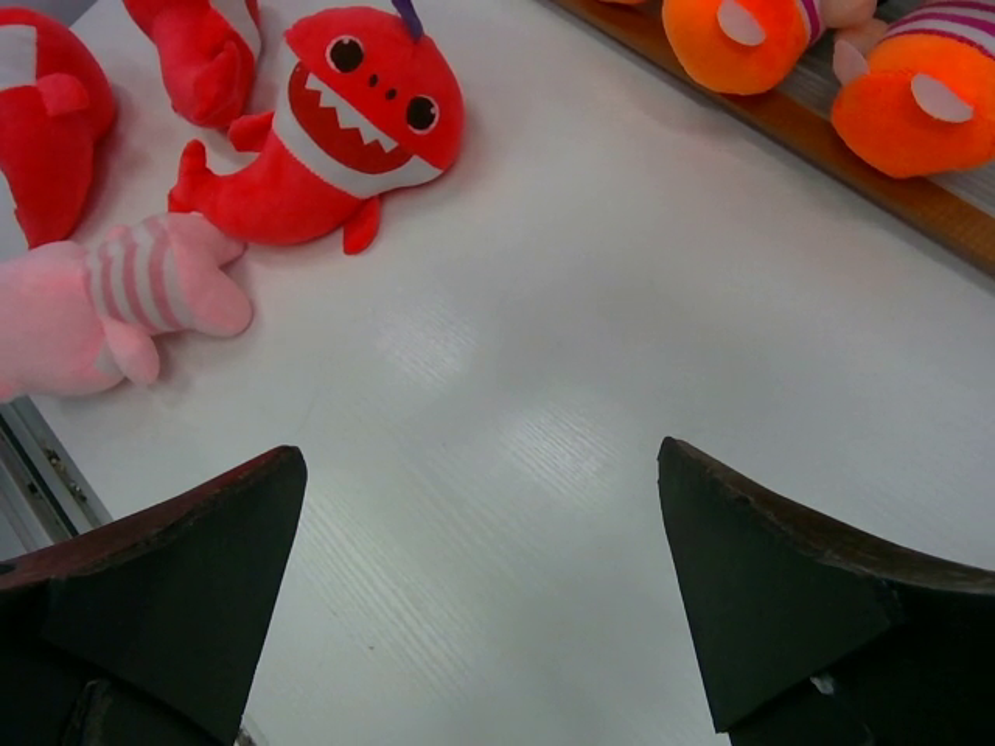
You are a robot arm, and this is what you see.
Operator: Scanning the photo from its right edge to its left, does the centre come after or before the pink striped toy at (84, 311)?
Robot: before
Operator: To start with the leftmost of the two items in the image, which should the arm pick up, the red shark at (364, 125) or the pink striped toy?
Robot: the pink striped toy
Operator: Which side of the image centre is crowded by the orange-footed striped doll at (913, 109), right or left?
Robot: right
Operator: Measuring distance in pixels from the image's bottom edge, which of the pink striped toy or the orange-footed striped doll is closer?
Robot: the pink striped toy
Operator: In the camera image, which one lacks the other on its left side: the red shark or the orange-footed striped doll?
Robot: the red shark
